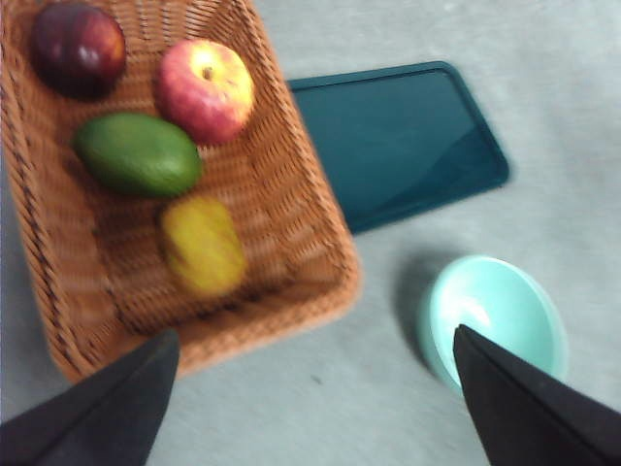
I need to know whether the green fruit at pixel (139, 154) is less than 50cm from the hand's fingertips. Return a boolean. True
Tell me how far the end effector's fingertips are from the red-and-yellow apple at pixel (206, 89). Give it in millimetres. 242mm from the fingertips.
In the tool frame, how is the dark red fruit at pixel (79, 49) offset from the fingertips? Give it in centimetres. The TCP reaches the dark red fruit at pixel (79, 49) after a tool-frame translation of 16.4cm left, 8.3cm up and 22.1cm forward.
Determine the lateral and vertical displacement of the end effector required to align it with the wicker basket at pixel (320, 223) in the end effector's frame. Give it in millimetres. Aligning the claw with the wicker basket at pixel (320, 223) in the tool frame takes 1mm right and 37mm down.
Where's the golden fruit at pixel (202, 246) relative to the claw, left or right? Confirmed: left.
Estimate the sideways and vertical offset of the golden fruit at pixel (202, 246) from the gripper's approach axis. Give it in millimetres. The sideways and vertical offset from the gripper's axis to the golden fruit at pixel (202, 246) is 77mm left and 38mm down.
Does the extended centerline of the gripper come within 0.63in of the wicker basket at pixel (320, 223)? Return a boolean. False
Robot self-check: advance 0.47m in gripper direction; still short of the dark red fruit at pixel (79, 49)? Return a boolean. False
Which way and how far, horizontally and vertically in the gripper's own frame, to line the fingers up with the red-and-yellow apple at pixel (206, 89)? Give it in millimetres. It's 79mm left and 57mm up in the gripper's frame.
